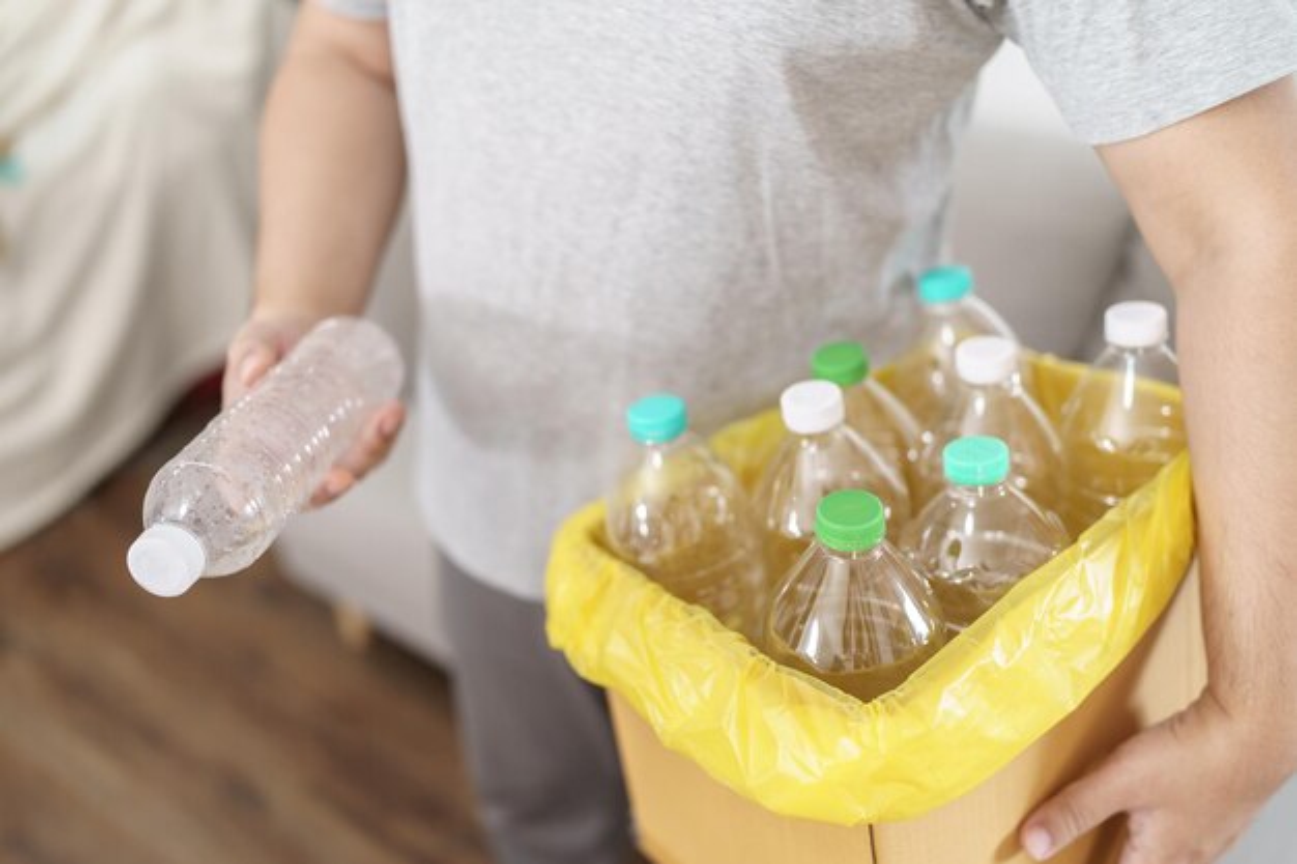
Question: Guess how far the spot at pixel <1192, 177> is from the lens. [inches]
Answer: 32.3 inches

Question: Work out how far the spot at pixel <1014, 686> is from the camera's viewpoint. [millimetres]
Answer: 805 millimetres

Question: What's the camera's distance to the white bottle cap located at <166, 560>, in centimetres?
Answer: 85.3 centimetres

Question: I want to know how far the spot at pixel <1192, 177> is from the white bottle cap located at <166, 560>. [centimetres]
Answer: 43.6 centimetres

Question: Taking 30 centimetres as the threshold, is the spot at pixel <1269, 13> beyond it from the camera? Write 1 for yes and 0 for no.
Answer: 1

